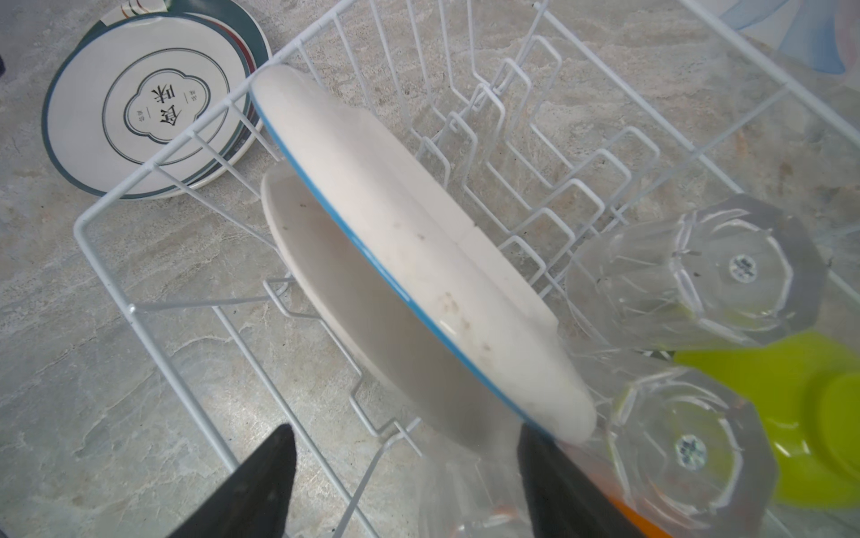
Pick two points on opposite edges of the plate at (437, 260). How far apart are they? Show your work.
True size ≈ 13.6 cm
Opposite edges: (264, 70), (591, 431)
Apparent size = sqrt((591 - 264)^2 + (431 - 70)^2) = 487 px
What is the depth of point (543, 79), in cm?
28.8
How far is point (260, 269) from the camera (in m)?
0.27
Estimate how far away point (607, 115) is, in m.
0.28
